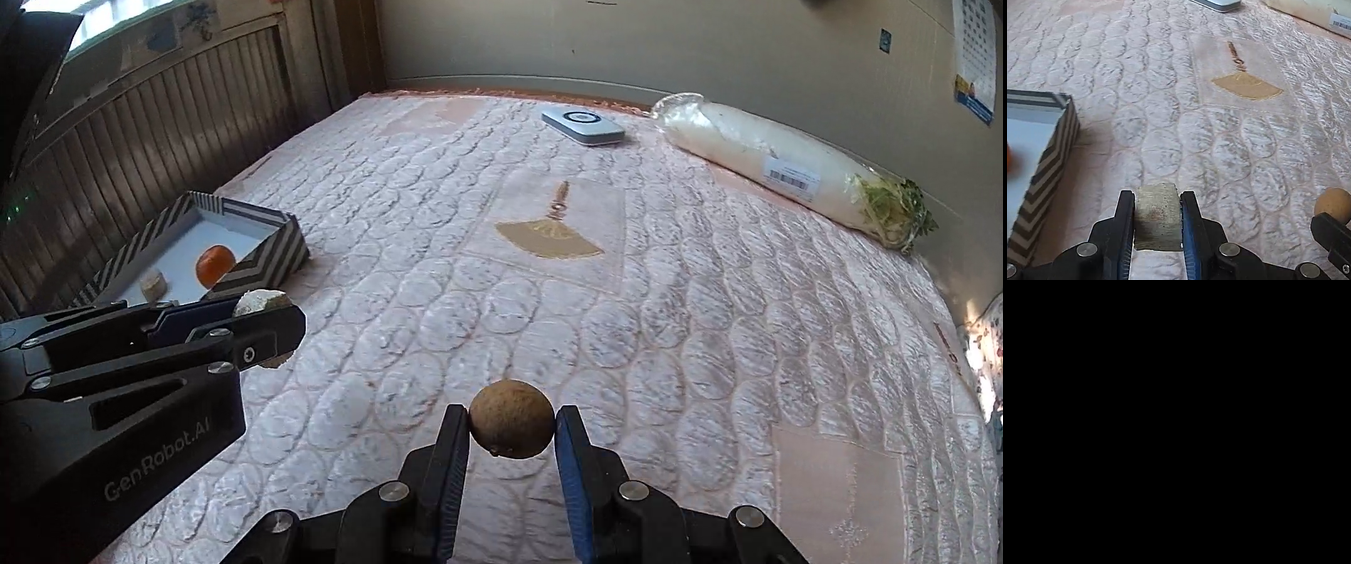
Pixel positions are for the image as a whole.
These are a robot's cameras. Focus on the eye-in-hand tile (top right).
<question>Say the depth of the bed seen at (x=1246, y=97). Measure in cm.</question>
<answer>~25.3 centimeters</answer>
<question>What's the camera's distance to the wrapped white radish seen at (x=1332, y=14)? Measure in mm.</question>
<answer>~343 millimeters</answer>
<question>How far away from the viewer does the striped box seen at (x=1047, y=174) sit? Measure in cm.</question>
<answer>~15.6 centimeters</answer>
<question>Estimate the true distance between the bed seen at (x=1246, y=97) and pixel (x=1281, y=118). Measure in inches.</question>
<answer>~1.6 inches</answer>
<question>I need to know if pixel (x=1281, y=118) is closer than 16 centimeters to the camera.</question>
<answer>No</answer>
